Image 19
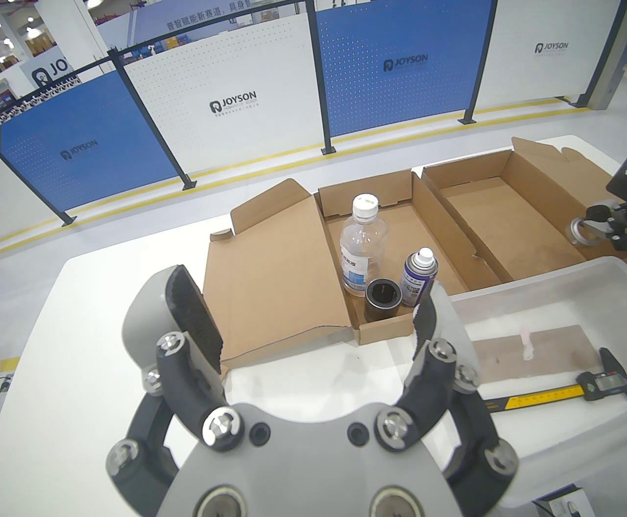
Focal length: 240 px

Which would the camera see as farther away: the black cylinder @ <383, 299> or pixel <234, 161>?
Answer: Probably pixel <234, 161>.
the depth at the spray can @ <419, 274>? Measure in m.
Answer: Roughly 0.31m from the viewpoint.
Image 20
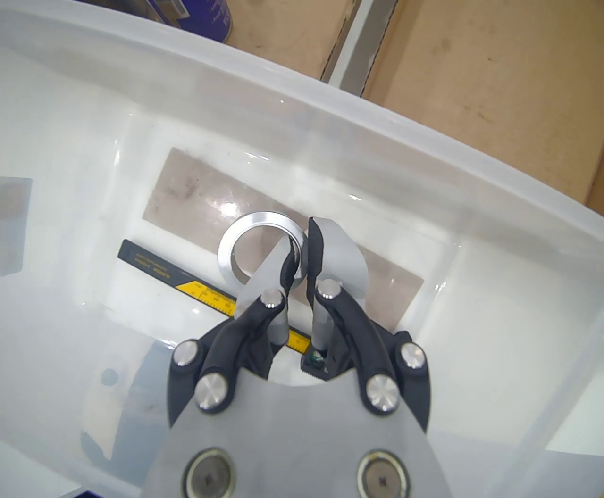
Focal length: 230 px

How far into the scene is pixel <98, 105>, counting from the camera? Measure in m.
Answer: Roughly 0.16m from the viewpoint.
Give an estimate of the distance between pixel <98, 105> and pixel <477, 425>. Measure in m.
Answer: Just about 0.42m.
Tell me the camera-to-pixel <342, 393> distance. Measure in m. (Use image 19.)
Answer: I'd estimate 0.33m.
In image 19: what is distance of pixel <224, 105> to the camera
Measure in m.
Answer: Around 1.94m.
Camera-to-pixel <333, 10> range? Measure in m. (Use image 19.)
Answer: It's about 1.57m away.
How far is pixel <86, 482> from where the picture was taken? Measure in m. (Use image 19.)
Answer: It's about 0.30m away.
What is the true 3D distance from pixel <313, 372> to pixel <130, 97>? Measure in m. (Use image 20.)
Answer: Just about 0.25m.
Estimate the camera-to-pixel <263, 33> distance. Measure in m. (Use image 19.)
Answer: I'd say 1.63m.
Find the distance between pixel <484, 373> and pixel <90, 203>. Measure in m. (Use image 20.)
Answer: I'd say 0.35m.
